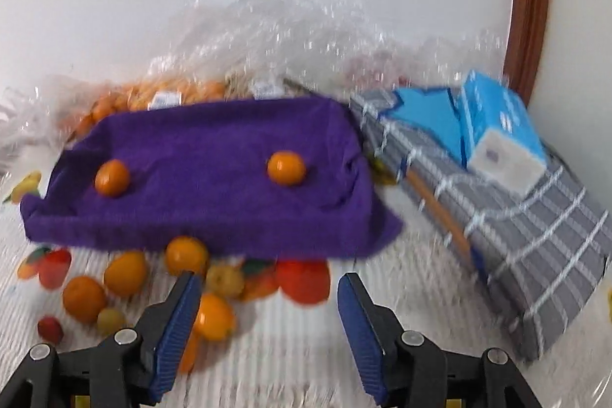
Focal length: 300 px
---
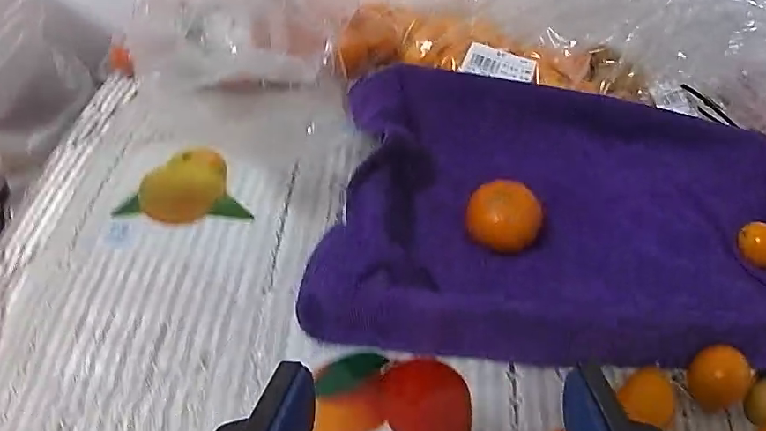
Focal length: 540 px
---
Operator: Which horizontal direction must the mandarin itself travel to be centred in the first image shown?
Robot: right
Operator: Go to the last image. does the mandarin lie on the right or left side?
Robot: right
